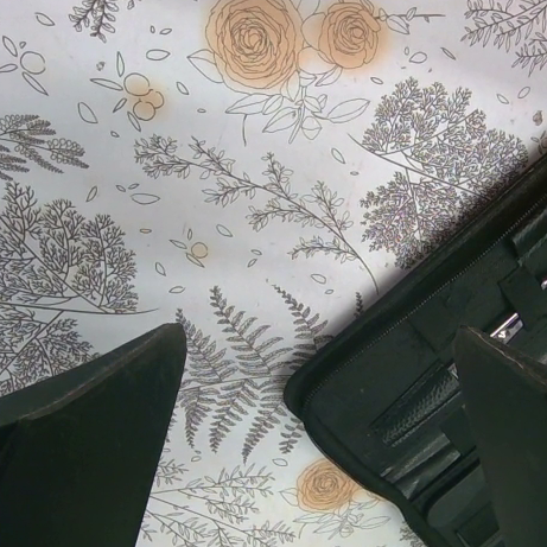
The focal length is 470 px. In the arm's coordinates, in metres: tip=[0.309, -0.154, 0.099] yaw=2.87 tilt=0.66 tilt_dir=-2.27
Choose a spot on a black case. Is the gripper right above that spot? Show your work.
Black case: pixel (376, 401)
Where the gripper would land: (271, 272)
Error right in the image ≈ 0.053 m
Error up in the image ≈ -0.075 m
Image right, in the arm's axes = (cos(yaw), sin(yaw)) = (cos(2.87), sin(2.87)) = (-0.963, 0.268)
Image up, in the arm's axes = (-sin(yaw), cos(yaw)) = (-0.268, -0.963)
Move = error right · image right + error up · image up = 0.053 · (-0.963, 0.268) + (-0.075) · (-0.268, -0.963) = (-0.031, 0.086) m
Goal = tip + move = (0.309, -0.154) + (-0.031, 0.086) = (0.278, -0.068) m
Distance to move = √((-0.031)² + 0.086²) = 0.091 m
Lined up (within 0.02 m)? 0.091 ≥ 0.02, so no
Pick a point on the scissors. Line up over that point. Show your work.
Scissors: pixel (508, 329)
Where the gripper would land: (271, 272)
Error right in the image ≈ 0.127 m
Error up in the image ≈ -0.037 m
Image right, in the arm's axes = (cos(yaw), sin(yaw)) = (cos(2.87), sin(2.87)) = (-0.963, 0.268)
Image up, in the arm's axes = (-sin(yaw), cos(yaw)) = (-0.268, -0.963)
Move = error right · image right + error up · image up = 0.127 · (-0.963, 0.268) + (-0.037) · (-0.268, -0.963) = (-0.112, 0.070) m
Goal = tip + move = (0.309, -0.154) + (-0.112, 0.070) = (0.197, -0.084) m
Distance to move = √((-0.112)² + 0.070²) = 0.132 m
Lined up before moving (within 0.02 m)? 0.132 ≥ 0.02, so no
